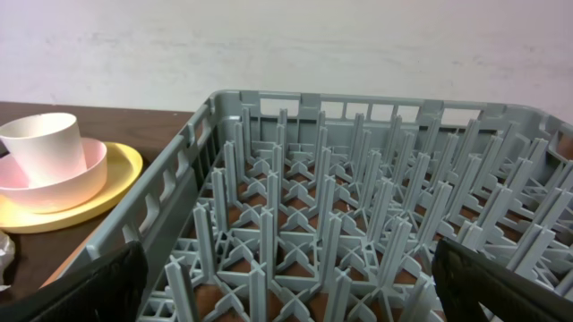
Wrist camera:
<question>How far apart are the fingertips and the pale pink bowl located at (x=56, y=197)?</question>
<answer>It's 0.339 meters.</answer>
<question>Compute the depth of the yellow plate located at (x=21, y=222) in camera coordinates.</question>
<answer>0.315 meters, roughly.</answer>
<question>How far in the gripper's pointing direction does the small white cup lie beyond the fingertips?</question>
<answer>Something like 0.223 meters.</answer>
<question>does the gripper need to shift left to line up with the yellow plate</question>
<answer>Yes.</answer>
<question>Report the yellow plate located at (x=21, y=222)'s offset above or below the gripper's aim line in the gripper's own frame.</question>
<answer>Go 0.122 meters down.</answer>
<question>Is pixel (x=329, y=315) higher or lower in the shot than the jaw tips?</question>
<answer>In the shot, pixel (x=329, y=315) appears lower than the jaw tips.</answer>
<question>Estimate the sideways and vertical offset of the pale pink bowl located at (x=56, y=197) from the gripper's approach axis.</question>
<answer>Shift 0.254 meters left and 0.100 meters down.</answer>
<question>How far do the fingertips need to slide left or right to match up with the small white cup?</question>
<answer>Roughly 0.269 meters left.</answer>
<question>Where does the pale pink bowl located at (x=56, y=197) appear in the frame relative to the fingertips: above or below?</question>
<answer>In the frame, the pale pink bowl located at (x=56, y=197) is above the fingertips.</answer>
